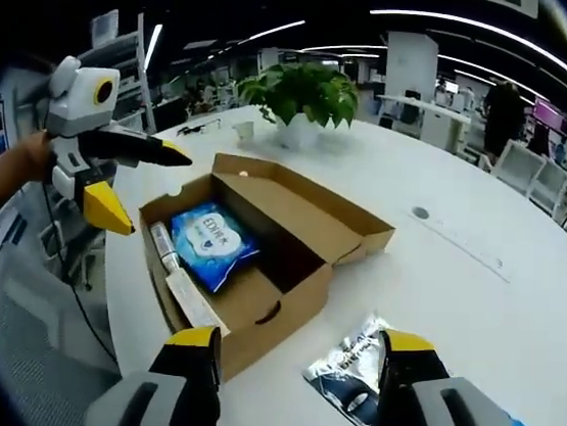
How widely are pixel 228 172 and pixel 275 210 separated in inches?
6.69

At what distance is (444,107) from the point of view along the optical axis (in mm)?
3602

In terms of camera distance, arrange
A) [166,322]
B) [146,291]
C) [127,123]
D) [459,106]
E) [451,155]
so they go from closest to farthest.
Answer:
[166,322] < [146,291] < [451,155] < [127,123] < [459,106]

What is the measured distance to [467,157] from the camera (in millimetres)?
2052

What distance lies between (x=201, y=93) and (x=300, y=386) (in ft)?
20.941

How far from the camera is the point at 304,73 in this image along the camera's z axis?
509 mm

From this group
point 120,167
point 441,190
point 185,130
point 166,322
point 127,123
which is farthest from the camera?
point 127,123

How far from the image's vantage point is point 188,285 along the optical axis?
0.215 m

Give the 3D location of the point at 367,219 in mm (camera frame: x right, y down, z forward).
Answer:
(132, 9, 323)

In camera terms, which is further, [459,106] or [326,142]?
[459,106]

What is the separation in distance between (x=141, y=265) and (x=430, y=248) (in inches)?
20.46

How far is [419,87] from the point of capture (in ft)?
12.313

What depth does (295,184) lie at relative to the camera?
0.429 metres

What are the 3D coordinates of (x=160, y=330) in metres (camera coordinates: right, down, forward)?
(-0.171, 0.155, 0.229)

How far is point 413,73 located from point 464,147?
3.110 m

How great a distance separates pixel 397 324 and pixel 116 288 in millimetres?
448

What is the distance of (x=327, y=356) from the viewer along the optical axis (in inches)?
7.76

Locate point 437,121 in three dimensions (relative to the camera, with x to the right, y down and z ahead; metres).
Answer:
(2.014, -1.286, 2.158)

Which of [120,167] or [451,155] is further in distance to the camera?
[120,167]

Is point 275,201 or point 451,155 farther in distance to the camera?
point 451,155

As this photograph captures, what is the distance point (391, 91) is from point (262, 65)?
11.958ft

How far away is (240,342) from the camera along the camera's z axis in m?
0.156

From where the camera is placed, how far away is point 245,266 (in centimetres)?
31.0
